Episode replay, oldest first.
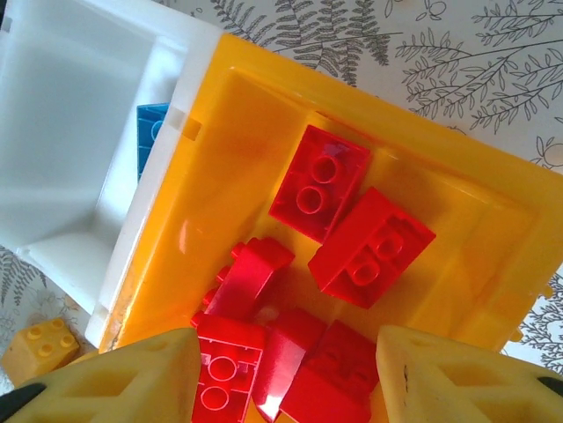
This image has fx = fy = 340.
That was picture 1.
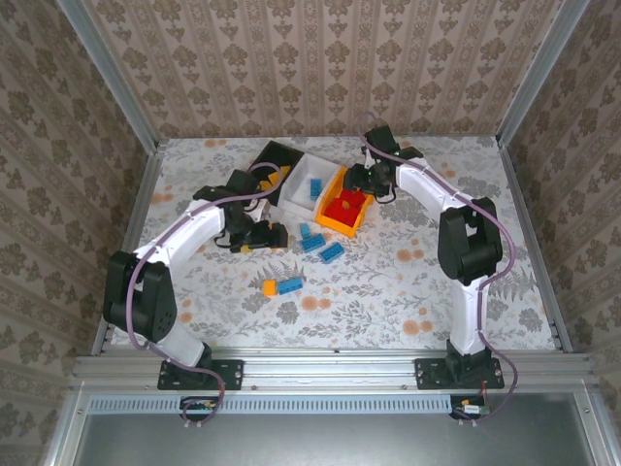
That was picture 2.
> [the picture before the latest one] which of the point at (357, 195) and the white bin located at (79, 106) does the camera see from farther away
the white bin located at (79, 106)
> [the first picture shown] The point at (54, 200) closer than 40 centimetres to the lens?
yes
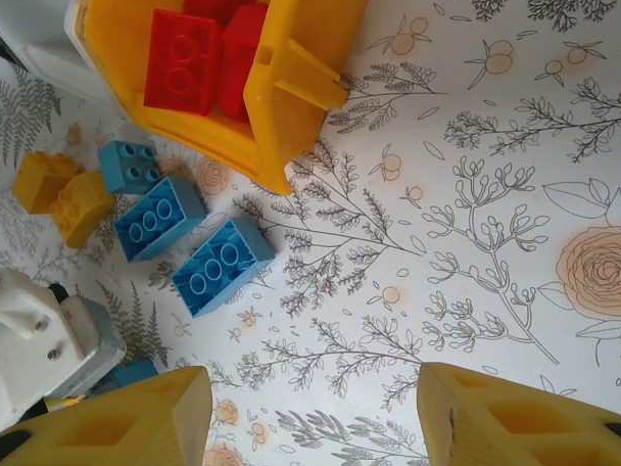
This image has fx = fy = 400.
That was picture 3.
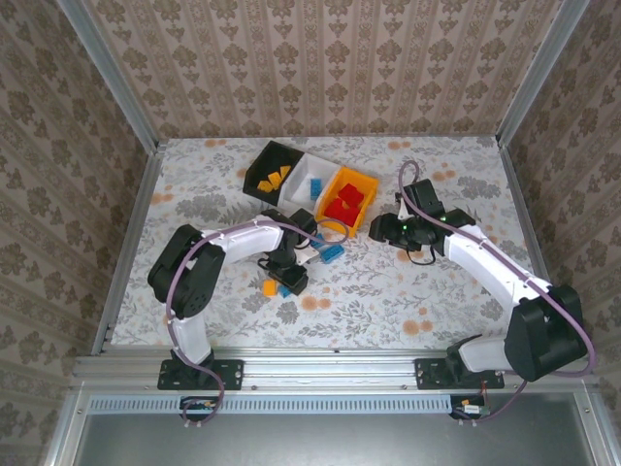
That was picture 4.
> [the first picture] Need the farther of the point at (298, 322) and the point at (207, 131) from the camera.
the point at (298, 322)
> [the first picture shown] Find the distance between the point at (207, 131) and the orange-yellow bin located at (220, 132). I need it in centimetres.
about 0.6 centimetres
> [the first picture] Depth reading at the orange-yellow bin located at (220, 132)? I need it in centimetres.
about 12.7 centimetres
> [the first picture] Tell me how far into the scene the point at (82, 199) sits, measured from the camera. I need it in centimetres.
about 23.0 centimetres
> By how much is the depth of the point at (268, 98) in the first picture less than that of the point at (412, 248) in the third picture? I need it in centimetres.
6.9 centimetres
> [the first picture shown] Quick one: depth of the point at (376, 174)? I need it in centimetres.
about 16.8 centimetres
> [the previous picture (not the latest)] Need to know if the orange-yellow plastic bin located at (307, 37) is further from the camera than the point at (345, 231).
no
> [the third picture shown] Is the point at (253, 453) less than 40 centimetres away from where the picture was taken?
yes
